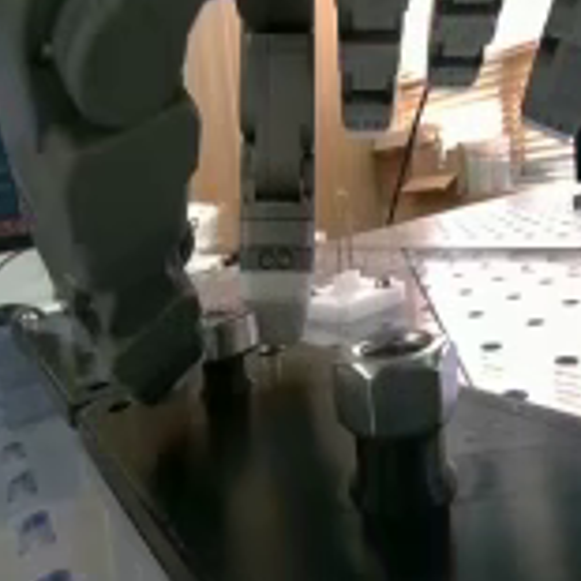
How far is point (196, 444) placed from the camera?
0.118 m

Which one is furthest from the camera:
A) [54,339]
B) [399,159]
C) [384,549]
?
[399,159]

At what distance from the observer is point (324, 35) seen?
10.587ft

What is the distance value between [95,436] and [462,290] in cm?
15.9

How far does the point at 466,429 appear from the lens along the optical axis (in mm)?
100

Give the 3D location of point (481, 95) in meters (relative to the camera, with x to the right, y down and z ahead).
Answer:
(1.137, -0.876, 2.935)

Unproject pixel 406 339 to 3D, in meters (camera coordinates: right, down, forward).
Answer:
(0.020, 0.006, 0.087)

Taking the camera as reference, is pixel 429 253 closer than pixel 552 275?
No

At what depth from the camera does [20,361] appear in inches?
10.25

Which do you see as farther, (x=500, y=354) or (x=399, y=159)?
(x=399, y=159)

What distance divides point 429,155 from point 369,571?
3.301 metres

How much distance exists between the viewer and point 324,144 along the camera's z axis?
3231mm

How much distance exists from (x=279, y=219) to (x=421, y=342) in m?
0.071

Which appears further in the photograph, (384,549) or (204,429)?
(204,429)

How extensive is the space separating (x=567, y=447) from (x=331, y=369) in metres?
0.070

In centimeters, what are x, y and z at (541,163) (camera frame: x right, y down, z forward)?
(133.8, -51.2, 260.3)

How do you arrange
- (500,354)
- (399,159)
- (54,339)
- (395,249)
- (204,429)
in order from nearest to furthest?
(204,429) → (500,354) → (54,339) → (395,249) → (399,159)

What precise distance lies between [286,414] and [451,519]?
54 mm

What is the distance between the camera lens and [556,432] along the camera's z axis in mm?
91

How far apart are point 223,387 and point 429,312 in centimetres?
9.5

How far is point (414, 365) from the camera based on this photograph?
76 millimetres

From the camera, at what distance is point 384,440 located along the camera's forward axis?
3.07 inches

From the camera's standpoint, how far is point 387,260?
1.133ft
